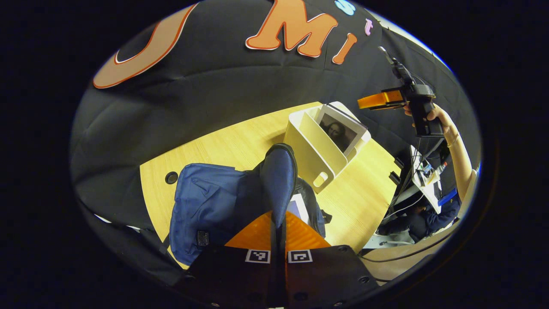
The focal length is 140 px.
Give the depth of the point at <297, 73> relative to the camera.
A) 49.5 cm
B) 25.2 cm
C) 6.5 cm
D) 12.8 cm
A)
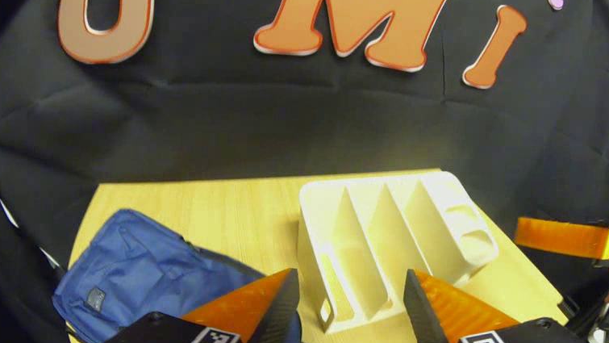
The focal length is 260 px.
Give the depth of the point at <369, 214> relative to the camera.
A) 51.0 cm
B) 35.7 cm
A)
